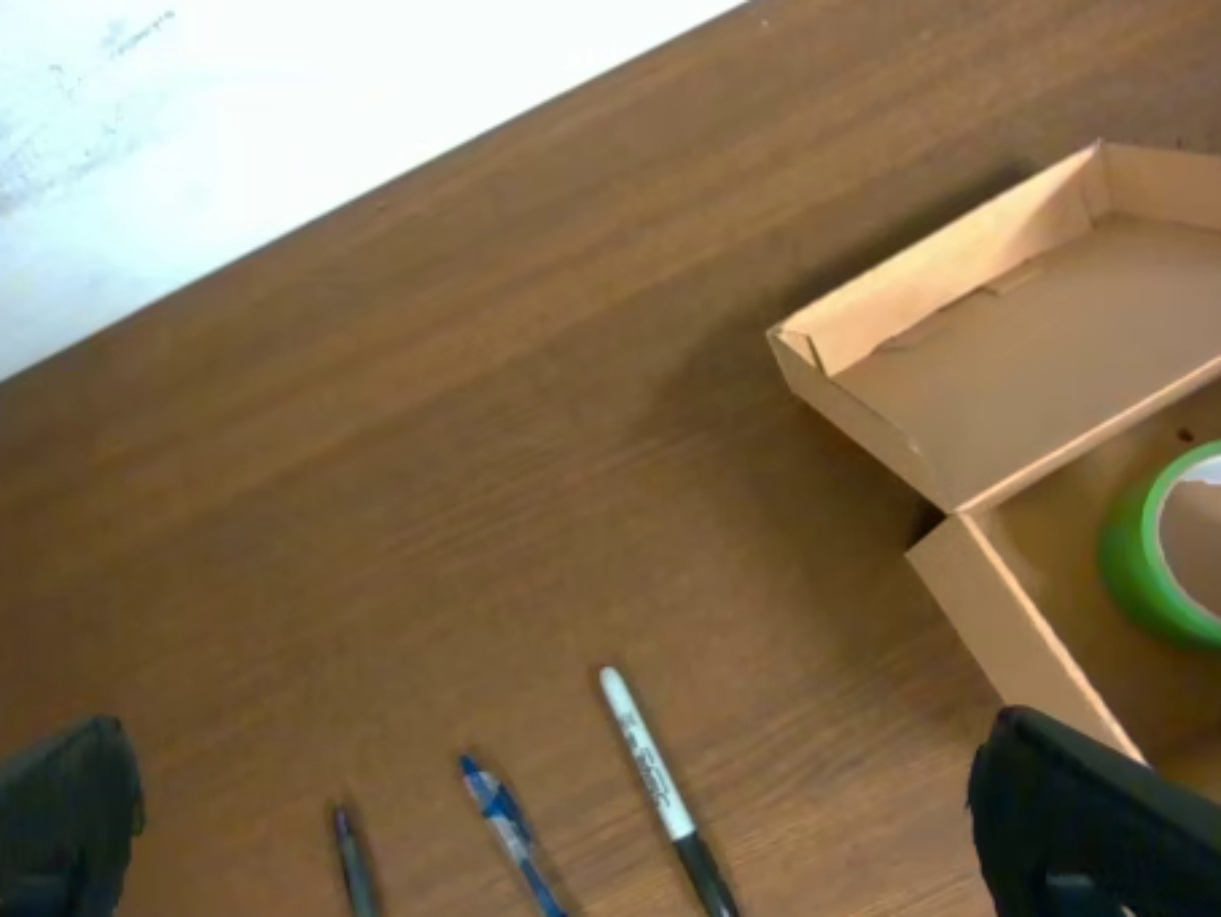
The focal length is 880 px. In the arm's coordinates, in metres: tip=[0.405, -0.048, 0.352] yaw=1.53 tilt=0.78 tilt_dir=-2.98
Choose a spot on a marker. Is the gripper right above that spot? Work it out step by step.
Marker: at (679, 824)
Spot straight below the gripper: (701, 730)
Error right in the image ≈ -0.011 m
Error up in the image ≈ -0.043 m
Image right, in the arm's axes = (cos(yaw), sin(yaw)) = (cos(1.53), sin(1.53)) = (0.041, 0.999)
Image up, in the arm's axes = (-sin(yaw), cos(yaw)) = (-0.999, 0.041)
Move = error right · image right + error up · image up = -0.011 · (0.041, 0.999) + (-0.043) · (-0.999, 0.041) = (0.043, -0.013) m
Goal = tip + move = (0.405, -0.048) + (0.043, -0.013) = (0.448, -0.061) m
Distance to move = √(0.043² + (-0.013)²) = 0.045 m
Lined up (within 0.02 m)? 0.045 ≥ 0.02, so no
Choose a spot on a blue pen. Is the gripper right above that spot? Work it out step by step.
Blue pen: at (498, 810)
Spot straight below the gripper: (701, 730)
Error right in the image ≈ -0.101 m
Error up in the image ≈ -0.040 m
Image right, in the arm's axes = (cos(yaw), sin(yaw)) = (cos(1.53), sin(1.53)) = (0.041, 0.999)
Image up, in the arm's axes = (-sin(yaw), cos(yaw)) = (-0.999, 0.041)
Move = error right · image right + error up · image up = -0.101 · (0.041, 0.999) + (-0.040) · (-0.999, 0.041) = (0.036, -0.103) m
Goal = tip + move = (0.405, -0.048) + (0.036, -0.103) = (0.441, -0.151) m
Distance to move = √(0.036² + (-0.103)²) = 0.109 m
Lined up (within 0.02 m)? 0.109 ≥ 0.02, so no
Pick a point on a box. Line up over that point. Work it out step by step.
Box: at (1149, 310)
Spot straight below the gripper: (701, 730)
Error right in the image ≈ 0.203 m
Error up in the image ≈ 0.175 m
Image right, in the arm's axes = (cos(yaw), sin(yaw)) = (cos(1.53), sin(1.53)) = (0.041, 0.999)
Image up, in the arm's axes = (-sin(yaw), cos(yaw)) = (-0.999, 0.041)
Move = error right · image right + error up · image up = 0.203 · (0.041, 0.999) + 0.175 · (-0.999, 0.041) = (-0.167, 0.210) m
Goal = tip + move = (0.405, -0.048) + (-0.167, 0.210) = (0.238, 0.162) m
Distance to move = √((-0.167)² + 0.210²) = 0.268 m
Lined up to begin with (within 0.02 m)? 0.268 ≥ 0.02, so no
